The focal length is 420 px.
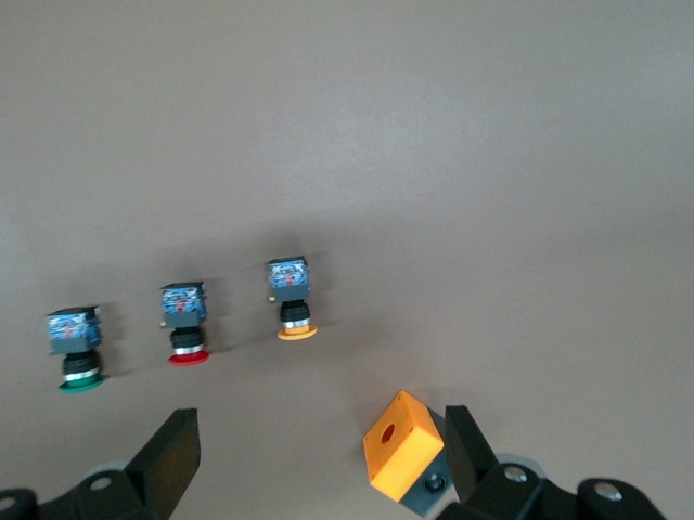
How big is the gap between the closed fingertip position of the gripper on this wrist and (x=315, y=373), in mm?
289

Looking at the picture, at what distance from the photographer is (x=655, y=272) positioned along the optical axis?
0.450 metres

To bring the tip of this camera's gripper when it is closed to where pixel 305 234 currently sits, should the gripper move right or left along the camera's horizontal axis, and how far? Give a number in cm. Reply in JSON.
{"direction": "left", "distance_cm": 3.4}

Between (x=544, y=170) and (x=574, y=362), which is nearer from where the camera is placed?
(x=544, y=170)

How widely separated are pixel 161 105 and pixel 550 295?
0.437m

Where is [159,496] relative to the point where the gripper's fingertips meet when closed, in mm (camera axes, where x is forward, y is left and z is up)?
(-44, 44, -8)

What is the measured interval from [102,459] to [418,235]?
1.351ft

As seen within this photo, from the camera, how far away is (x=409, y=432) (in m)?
0.383

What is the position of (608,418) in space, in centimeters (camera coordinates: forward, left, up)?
(47.6, -29.7, -18.0)

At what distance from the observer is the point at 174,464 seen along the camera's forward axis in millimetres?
129

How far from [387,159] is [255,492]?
388 mm

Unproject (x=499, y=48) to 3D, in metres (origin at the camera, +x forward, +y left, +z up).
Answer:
(0.404, -0.145, 0.207)

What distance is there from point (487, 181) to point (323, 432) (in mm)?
318

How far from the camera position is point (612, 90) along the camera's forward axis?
1.367ft

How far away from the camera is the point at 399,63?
40.1cm

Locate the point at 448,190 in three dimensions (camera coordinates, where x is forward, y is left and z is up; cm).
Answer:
(42.3, -10.0, 7.2)

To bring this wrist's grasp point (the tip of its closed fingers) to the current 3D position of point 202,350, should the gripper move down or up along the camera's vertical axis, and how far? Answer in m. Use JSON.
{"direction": "down", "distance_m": 0.030}

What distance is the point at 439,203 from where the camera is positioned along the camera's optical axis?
425mm

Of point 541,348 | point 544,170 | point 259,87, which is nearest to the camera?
point 259,87

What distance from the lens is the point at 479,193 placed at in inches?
16.76

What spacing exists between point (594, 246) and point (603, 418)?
0.201 meters

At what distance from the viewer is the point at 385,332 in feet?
1.452

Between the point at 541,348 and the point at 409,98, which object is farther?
the point at 541,348

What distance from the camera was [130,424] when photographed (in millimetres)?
441

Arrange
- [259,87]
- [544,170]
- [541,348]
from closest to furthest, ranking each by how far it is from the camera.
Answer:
[259,87] → [544,170] → [541,348]

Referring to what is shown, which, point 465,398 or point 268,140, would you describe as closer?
point 268,140

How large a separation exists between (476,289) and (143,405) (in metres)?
0.371
